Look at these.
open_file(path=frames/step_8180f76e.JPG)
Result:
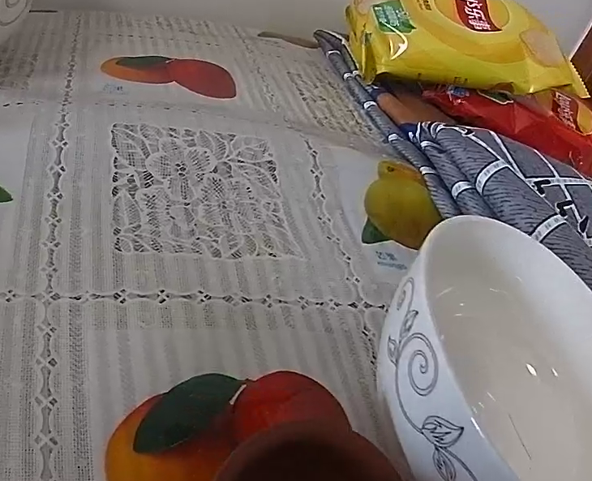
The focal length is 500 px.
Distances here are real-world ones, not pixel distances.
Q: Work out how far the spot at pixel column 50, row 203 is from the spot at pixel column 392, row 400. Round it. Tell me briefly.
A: 6 inches
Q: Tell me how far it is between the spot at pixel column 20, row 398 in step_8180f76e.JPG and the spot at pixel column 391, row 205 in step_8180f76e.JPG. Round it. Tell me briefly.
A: About 8 inches, straight-line.
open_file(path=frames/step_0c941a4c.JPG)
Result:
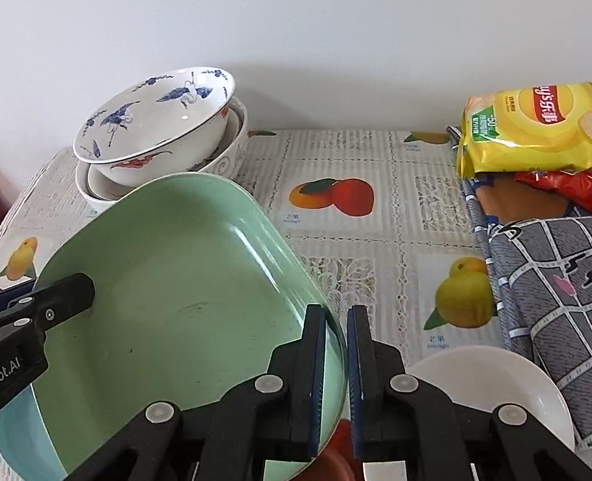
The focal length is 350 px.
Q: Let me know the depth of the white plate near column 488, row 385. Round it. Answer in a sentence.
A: I'd estimate 7 inches.
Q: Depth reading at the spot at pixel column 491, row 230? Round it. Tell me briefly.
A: Depth: 10 inches.
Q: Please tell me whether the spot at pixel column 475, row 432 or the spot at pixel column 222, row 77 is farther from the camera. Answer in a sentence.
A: It would be the spot at pixel column 222, row 77.
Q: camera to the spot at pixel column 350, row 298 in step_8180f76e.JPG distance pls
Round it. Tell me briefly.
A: About 8 inches from the camera.
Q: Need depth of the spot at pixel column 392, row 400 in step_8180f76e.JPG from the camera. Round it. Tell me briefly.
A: Somewhere near 5 inches.
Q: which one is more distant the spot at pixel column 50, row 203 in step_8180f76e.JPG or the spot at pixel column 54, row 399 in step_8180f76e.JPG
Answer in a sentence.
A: My answer is the spot at pixel column 50, row 203 in step_8180f76e.JPG.
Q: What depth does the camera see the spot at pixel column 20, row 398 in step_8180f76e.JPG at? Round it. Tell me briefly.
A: Roughly 5 inches from the viewpoint.
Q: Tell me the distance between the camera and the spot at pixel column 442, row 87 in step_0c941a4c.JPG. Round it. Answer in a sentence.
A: I'd estimate 15 inches.
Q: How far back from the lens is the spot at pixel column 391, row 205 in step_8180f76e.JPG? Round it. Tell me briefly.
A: Estimated at 11 inches.
